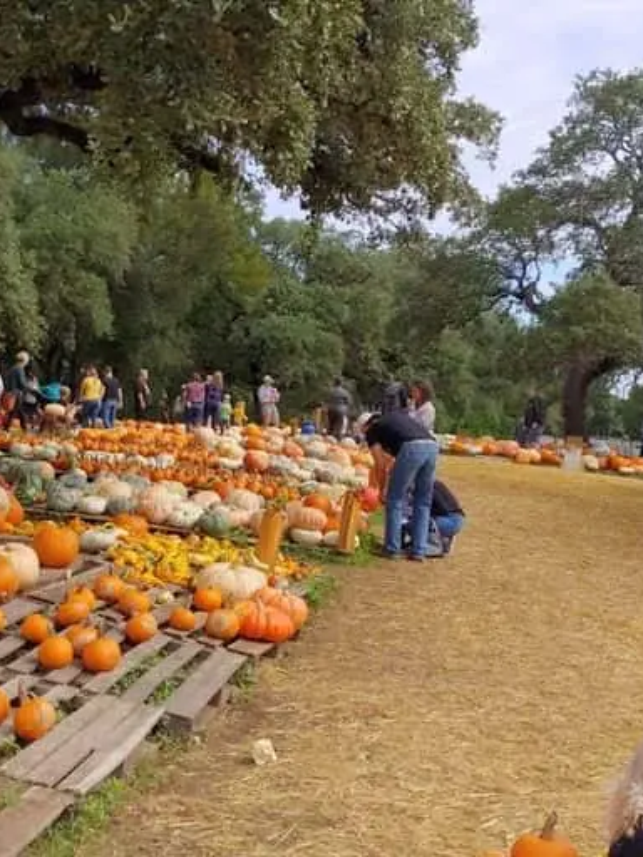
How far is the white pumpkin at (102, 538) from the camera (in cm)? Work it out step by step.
Edge pixels: (80, 545), (125, 533)
Real size ≈ 35.5 cm
Size in pixels = √((125 − 80)² + (545 − 533)²) = 47 px
Focal length ≈ 1100 px
Depth = focal length × real size / size in pixels = 1100 × 35.5 / 47 = 830.9 cm
